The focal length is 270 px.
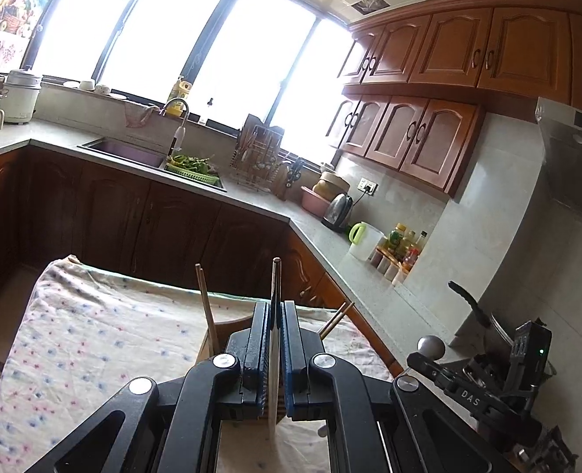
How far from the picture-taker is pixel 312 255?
45.42 inches

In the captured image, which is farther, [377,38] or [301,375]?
[377,38]

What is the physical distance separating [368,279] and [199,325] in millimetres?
759

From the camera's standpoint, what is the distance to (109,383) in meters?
0.279

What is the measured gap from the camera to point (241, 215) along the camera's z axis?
1.324 m

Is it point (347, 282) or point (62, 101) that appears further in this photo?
point (62, 101)

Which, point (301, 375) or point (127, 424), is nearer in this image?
point (127, 424)

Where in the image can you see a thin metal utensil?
[274,286]

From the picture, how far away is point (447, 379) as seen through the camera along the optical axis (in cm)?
20.2

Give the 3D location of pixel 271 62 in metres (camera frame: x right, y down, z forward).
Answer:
(-0.119, -1.282, 1.701)

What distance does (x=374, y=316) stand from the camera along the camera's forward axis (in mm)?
770

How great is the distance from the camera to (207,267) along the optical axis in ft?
4.596

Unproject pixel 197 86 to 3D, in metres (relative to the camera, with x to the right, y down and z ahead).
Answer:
(-0.632, -1.043, 1.597)

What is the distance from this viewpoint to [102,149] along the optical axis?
1220 mm

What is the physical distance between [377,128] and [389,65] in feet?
1.276

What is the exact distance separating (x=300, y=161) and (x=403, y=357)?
1.328 metres

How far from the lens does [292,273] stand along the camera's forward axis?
125.6 centimetres

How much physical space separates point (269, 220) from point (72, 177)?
1.022 meters
